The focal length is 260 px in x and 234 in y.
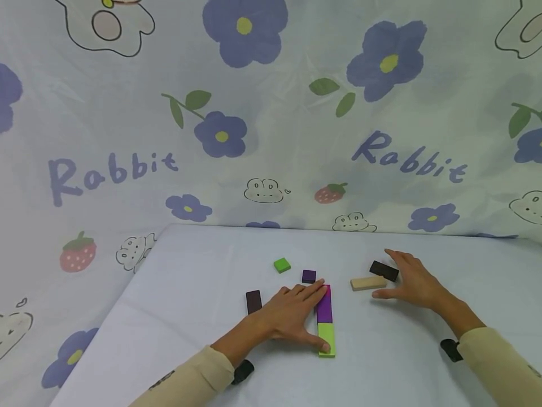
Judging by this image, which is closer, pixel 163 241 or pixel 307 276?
pixel 307 276

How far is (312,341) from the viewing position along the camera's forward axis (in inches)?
17.65

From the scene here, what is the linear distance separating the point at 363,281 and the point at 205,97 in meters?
0.518

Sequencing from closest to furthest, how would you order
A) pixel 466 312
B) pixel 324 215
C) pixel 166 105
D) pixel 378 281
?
pixel 466 312
pixel 166 105
pixel 378 281
pixel 324 215

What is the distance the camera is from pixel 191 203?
70.2 centimetres

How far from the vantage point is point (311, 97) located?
436 mm

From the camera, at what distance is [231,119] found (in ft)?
1.627

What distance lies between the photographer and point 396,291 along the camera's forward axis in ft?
1.626

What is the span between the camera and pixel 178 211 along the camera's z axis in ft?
2.381

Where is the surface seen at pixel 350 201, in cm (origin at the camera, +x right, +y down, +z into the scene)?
(19.1, -0.5, 62.0)

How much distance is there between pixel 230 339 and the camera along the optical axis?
16.19 inches

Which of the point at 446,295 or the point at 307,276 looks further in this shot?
the point at 307,276

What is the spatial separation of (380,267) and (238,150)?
1.413 ft

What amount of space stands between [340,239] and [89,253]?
0.558m

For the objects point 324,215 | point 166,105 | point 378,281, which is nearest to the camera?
point 166,105

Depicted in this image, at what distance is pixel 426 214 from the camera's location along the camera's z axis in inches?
24.46

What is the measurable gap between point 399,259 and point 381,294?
9.0 cm

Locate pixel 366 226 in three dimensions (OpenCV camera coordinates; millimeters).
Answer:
(258, 70, 691)

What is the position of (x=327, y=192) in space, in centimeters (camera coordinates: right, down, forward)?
(13.1, -2.9, 60.3)

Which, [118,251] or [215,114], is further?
[118,251]

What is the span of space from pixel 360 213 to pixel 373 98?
32.2 centimetres

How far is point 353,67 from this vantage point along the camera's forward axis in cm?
39.9

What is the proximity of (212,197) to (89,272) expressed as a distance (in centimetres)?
29.9
